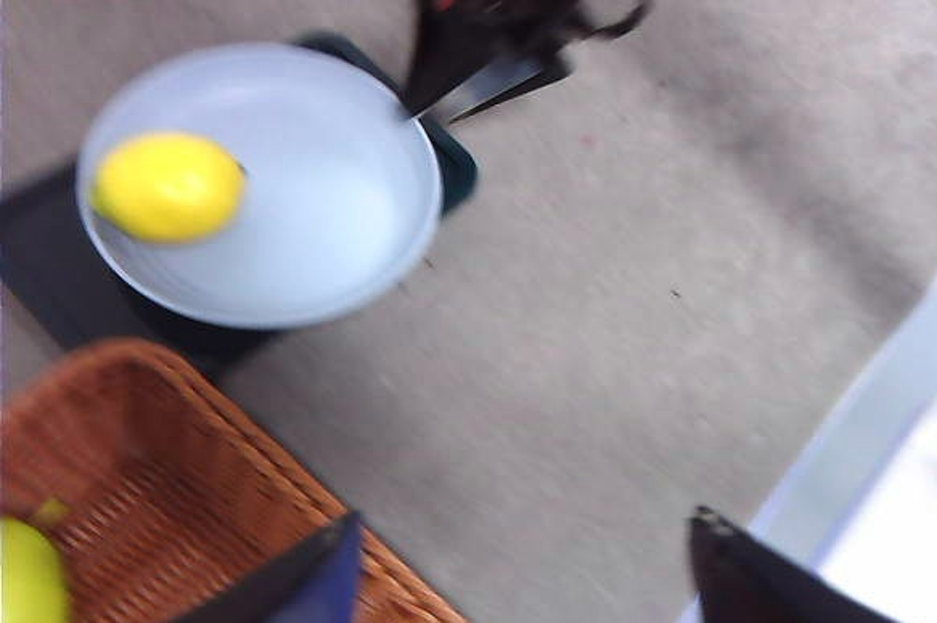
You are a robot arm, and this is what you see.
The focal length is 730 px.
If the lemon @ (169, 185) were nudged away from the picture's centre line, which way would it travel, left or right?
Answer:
left
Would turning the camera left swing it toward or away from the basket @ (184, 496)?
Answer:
toward
